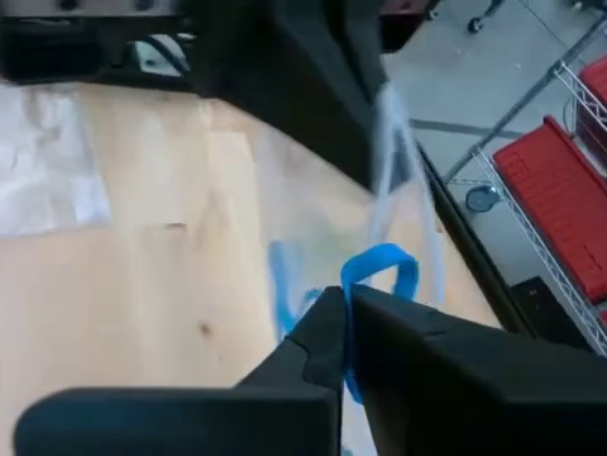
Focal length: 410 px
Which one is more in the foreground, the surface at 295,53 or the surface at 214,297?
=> surface at 295,53
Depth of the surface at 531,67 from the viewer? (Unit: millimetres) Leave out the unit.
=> 3387
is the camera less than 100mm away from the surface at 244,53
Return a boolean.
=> false
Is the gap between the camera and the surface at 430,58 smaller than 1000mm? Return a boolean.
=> false
